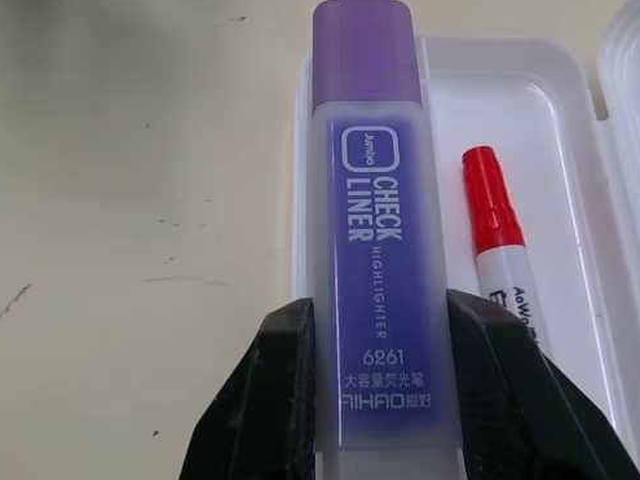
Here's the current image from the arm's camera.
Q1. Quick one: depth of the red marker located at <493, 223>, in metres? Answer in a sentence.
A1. The camera sees the red marker located at <493, 223> at a depth of 0.148 metres.

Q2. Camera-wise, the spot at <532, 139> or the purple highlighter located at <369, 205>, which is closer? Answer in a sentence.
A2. In the comparison between the spot at <532, 139> and the purple highlighter located at <369, 205>, the closer to the camera is the purple highlighter located at <369, 205>.

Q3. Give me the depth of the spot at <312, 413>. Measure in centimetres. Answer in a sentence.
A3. Along the camera's viewing axis, the spot at <312, 413> is 8.2 centimetres out.

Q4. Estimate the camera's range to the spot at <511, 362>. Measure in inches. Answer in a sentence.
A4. Seen from the camera, the spot at <511, 362> lies at a depth of 2.7 inches.

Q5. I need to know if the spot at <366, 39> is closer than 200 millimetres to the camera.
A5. Yes

